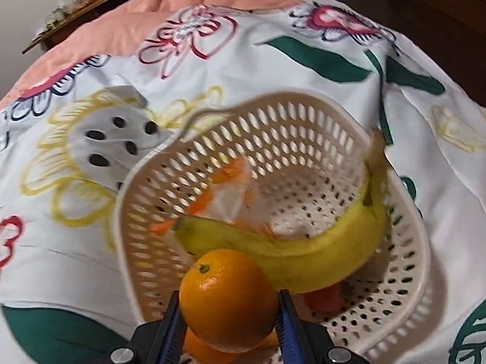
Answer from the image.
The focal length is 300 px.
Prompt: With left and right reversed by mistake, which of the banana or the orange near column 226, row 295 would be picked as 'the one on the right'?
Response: the orange

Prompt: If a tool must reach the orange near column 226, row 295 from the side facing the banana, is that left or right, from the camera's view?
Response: right

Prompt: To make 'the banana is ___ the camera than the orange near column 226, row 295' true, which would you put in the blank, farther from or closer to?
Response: farther from

